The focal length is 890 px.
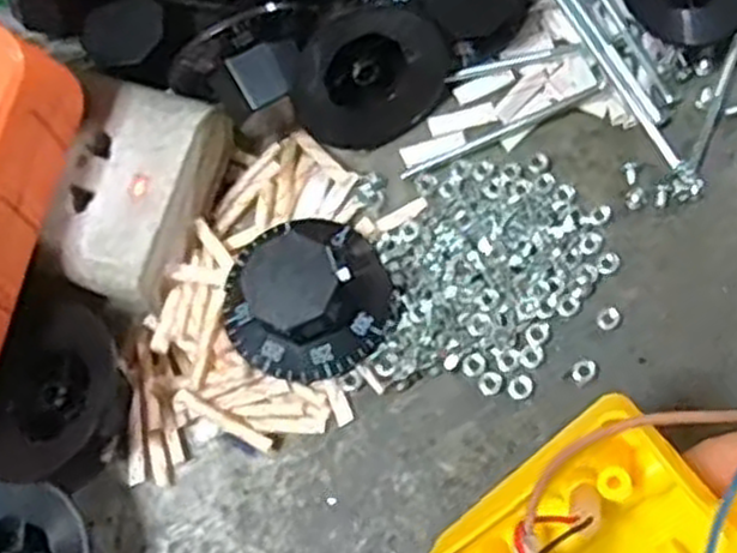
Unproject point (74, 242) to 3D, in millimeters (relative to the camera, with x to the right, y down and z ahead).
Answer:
(-82, -10, 275)

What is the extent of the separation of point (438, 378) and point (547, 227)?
0.186 feet

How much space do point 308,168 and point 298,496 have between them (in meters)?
0.101

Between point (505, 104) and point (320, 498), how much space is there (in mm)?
135

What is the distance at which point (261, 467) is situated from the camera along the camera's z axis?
10.64 inches

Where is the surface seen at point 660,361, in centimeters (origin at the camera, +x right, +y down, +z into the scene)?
(8.7, 2.5, 25.2)

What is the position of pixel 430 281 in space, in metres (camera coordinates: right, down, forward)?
(0.020, 0.001, 0.268)

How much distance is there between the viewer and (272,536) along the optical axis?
0.264 m

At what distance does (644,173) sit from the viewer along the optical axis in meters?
0.270

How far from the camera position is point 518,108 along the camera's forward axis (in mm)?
284

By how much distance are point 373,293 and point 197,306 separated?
0.053 m

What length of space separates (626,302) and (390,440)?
0.082m

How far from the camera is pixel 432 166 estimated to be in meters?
0.284

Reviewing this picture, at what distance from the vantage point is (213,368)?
273 mm

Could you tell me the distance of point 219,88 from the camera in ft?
0.909

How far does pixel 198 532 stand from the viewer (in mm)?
270

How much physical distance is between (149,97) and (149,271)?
2.02 inches

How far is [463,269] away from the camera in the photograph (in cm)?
26.6
